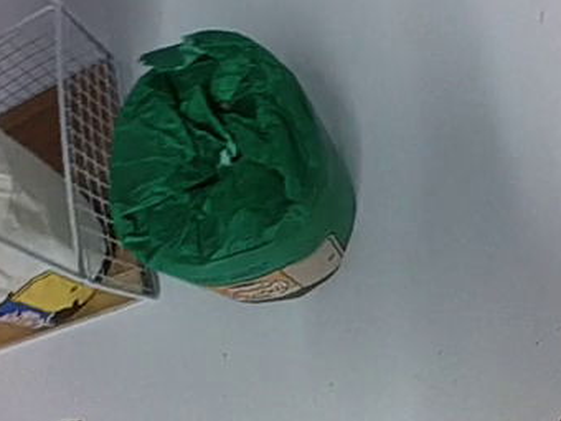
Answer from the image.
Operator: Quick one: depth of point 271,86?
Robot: 22.9 cm
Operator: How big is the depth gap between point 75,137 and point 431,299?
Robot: 8.9 cm
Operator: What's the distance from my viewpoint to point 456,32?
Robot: 34.7 cm
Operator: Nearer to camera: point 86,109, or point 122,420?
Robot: point 122,420
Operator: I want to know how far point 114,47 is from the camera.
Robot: 42.9 cm
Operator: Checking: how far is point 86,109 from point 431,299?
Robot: 27.7 cm
